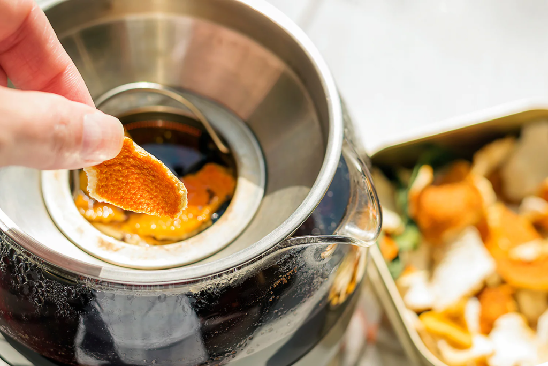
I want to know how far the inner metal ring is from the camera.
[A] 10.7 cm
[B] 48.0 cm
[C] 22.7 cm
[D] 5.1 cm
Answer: [C] 22.7 cm
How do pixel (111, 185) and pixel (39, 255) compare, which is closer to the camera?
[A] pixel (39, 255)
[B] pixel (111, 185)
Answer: [A] pixel (39, 255)
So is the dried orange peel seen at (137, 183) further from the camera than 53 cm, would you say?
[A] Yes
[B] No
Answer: [B] No
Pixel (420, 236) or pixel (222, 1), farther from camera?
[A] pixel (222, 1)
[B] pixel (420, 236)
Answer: [B] pixel (420, 236)
